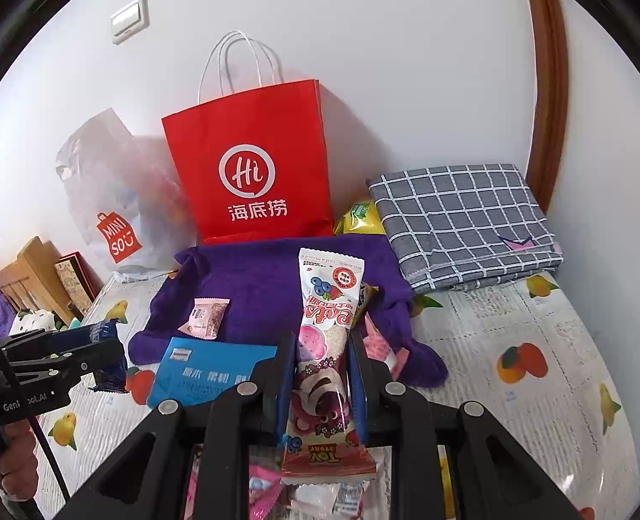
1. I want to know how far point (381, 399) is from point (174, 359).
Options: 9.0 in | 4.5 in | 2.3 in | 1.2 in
9.0 in
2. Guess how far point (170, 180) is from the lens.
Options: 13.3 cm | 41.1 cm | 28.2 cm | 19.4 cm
41.1 cm
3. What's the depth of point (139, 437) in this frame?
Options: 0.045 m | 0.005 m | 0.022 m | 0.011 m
0.045 m
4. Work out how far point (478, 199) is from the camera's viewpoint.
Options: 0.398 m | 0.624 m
0.398 m
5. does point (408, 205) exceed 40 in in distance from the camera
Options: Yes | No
No
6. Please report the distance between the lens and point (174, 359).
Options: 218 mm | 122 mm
218 mm
